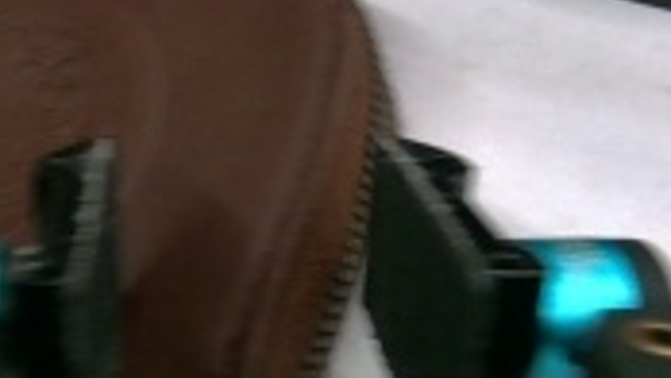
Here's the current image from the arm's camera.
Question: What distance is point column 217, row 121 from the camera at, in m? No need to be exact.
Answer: approximately 0.11 m

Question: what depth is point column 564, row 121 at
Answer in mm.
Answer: approximately 133 mm

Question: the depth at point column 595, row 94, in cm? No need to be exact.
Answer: approximately 13 cm

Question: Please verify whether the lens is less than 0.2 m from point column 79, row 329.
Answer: yes

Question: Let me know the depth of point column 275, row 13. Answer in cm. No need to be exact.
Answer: approximately 12 cm

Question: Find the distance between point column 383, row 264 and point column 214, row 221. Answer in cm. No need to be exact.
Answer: approximately 2 cm

